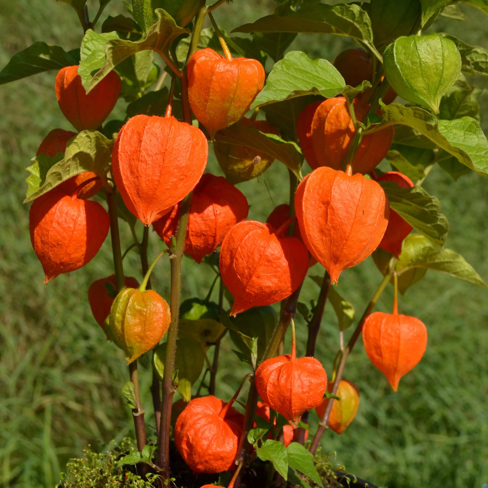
Quick check: how far is the wrinkled papery lantern at (340,217) from the green leaf at (318,22)?
10.4 cm
Judge whether the spot at pixel (201,233) lies more than 64 cm away from the camera. Return a boolean.
false
What depth would a depth sensor at the camera report for the wrinkled papery lantern at (340,217)?
39.7 cm
Given 97 cm, is the green leaf at (318,22) nearer the camera than that? Return a boolean.
true
Along the viewing direction, how far away is the green stem at (172,337)?
46.0 cm
Let me know the depth of the backlit green leaf at (299,79).
40.2 cm
